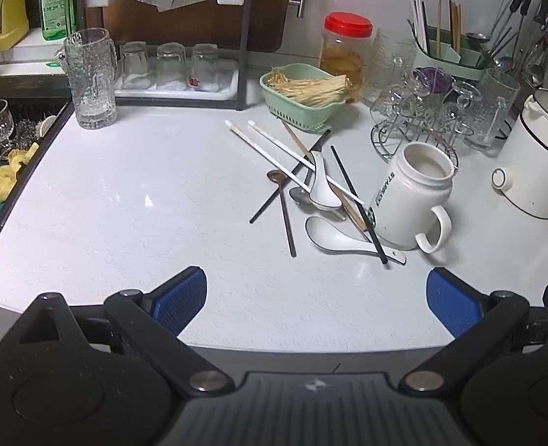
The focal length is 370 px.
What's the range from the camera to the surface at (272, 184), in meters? Approx. 0.526 m
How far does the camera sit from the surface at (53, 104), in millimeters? Approx. 629 mm
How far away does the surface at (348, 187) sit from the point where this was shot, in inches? Approx. 21.3 in
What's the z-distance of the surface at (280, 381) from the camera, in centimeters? Approx. 6.2 cm
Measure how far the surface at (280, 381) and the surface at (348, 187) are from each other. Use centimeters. Approx. 49.7 cm
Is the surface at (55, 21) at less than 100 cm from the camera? Yes
